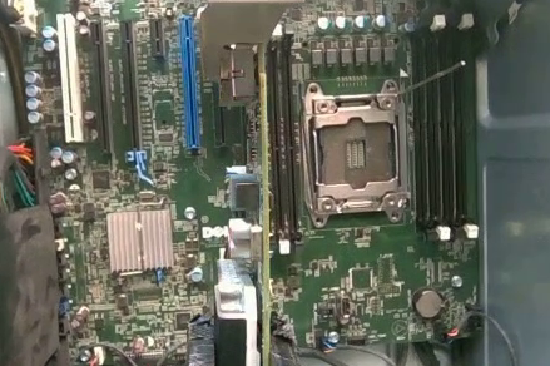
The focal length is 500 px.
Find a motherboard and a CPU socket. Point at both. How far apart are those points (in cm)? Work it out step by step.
Motherboard: at (157, 189), depth ≈ 35.2 cm
CPU socket: at (355, 146), depth ≈ 35.3 cm
Gap across the image ≈ 14.5 cm
Depth gap = 35.3 - 35.2 = 0.1 cm
Straight-line distance = sqrt(gap across the image^2 + depth gap^2) = sqrt(14.5^2 + 0.1^2) = 14.5 cm
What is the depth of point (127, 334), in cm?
35.8
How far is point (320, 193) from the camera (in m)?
0.353
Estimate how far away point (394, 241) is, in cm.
36.1
